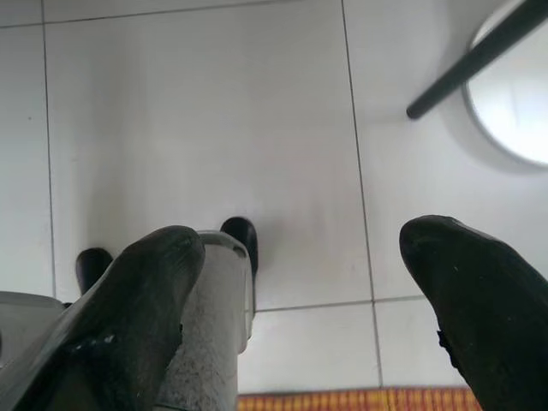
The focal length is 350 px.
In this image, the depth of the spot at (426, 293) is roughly 91 mm.
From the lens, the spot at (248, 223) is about 610 mm away.
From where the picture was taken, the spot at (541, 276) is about 66 mm away.
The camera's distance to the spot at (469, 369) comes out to 72 mm.
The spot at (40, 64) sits 633 mm from the camera.
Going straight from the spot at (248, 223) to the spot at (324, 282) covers 166 mm.
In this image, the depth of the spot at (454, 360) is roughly 79 mm.
